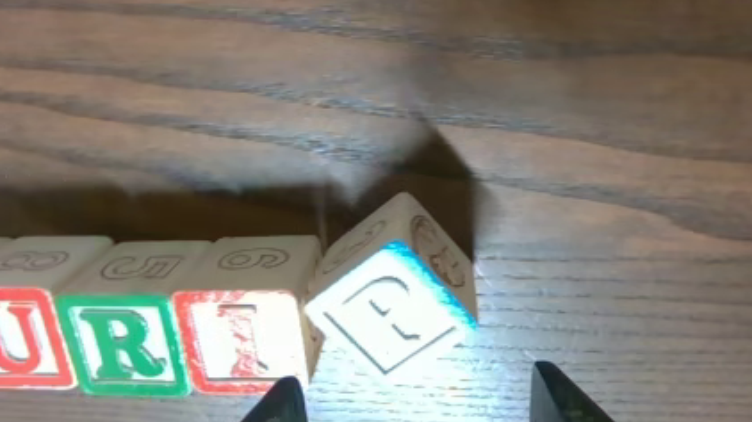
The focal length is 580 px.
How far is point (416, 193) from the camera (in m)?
0.15
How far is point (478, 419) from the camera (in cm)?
17.9
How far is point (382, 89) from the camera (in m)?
0.14
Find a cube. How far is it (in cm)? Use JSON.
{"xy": [394, 282], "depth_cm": 12.9}
